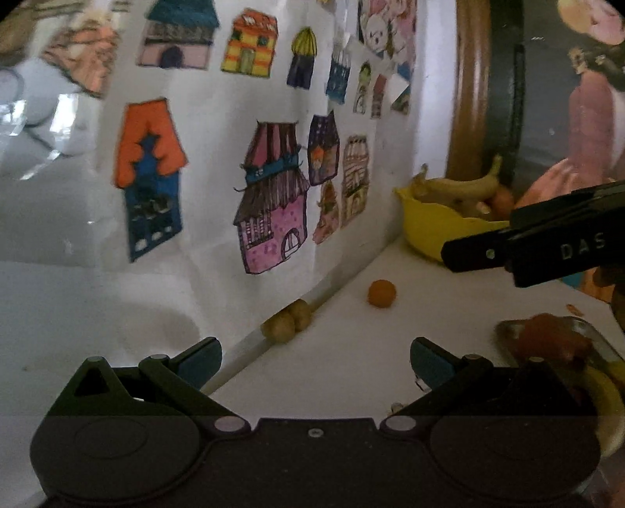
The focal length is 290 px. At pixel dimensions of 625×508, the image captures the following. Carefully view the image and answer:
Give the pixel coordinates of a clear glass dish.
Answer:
[602,344]

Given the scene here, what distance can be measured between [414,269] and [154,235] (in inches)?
15.09

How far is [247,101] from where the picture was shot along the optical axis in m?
0.16

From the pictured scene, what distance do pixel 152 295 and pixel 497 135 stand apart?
84.0cm

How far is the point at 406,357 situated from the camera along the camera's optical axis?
26.1 centimetres

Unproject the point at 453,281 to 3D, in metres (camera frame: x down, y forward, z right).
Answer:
(0.018, 0.409, 0.209)

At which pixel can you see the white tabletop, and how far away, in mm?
(352,371), 241 mm

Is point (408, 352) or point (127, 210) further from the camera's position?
point (408, 352)

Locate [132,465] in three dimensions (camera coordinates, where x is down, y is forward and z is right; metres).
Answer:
(0.038, 0.039, -0.036)

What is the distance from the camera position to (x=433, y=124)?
526mm

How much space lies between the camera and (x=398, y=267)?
0.44 m

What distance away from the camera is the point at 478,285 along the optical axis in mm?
403

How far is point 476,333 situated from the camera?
11.74 inches

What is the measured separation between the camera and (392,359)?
0.26 m

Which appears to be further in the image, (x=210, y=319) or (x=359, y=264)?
(x=359, y=264)

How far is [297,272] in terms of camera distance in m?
0.26

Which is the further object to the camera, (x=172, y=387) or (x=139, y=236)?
(x=139, y=236)

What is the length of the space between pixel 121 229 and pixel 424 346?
0.15m

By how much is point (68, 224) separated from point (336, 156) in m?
0.23
